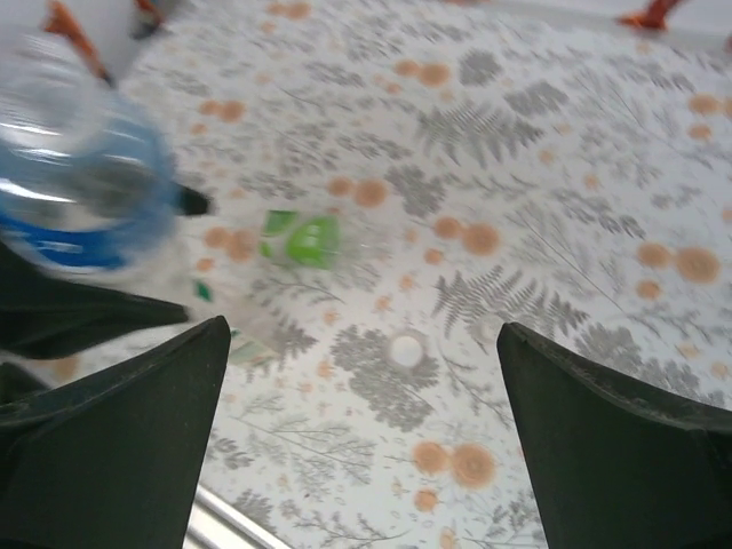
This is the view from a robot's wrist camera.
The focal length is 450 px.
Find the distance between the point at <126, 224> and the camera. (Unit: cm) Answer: 16.8 cm
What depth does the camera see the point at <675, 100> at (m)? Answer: 0.522 m
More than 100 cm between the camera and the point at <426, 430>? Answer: no
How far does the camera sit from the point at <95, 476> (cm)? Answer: 7.7 cm
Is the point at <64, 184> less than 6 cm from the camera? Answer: no
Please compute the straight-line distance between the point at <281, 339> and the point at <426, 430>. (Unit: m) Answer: 0.188 m
